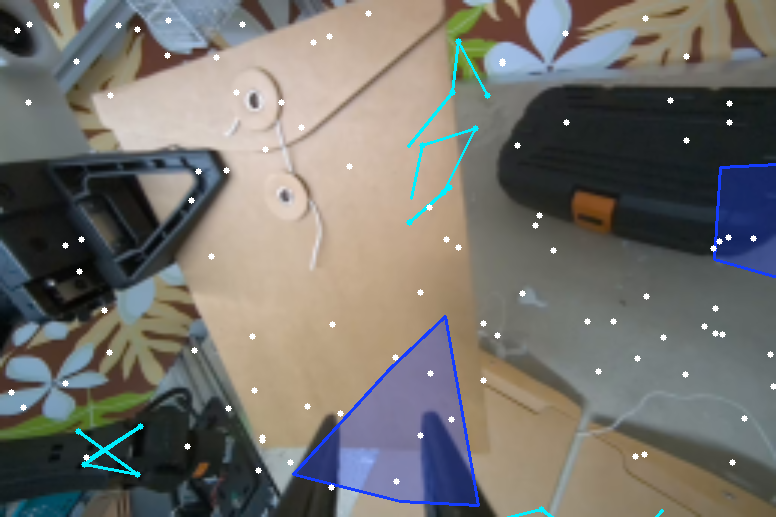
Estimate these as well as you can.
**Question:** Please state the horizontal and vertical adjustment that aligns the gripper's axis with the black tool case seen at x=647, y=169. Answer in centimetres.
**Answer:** 25.8 centimetres right, then 3.1 centimetres up.

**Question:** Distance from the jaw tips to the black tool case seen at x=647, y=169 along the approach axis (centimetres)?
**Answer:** 23.6 centimetres.

